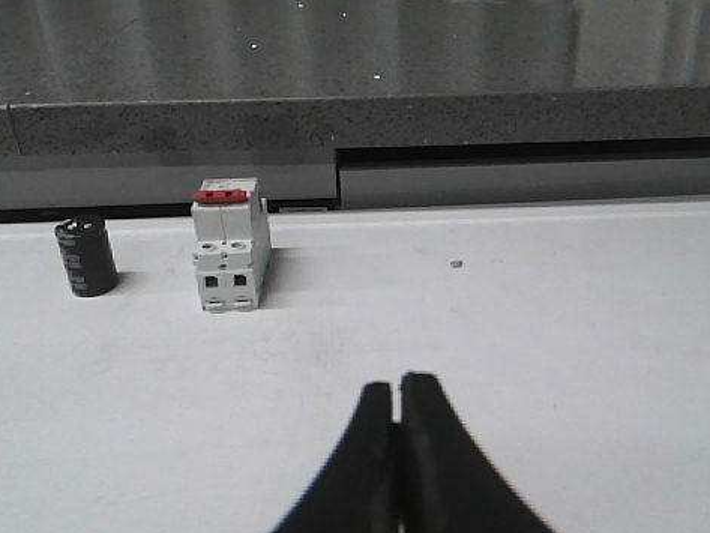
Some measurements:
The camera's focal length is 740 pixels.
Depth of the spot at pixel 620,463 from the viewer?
0.344 m
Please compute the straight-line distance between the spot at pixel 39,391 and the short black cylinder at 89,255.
0.100 m
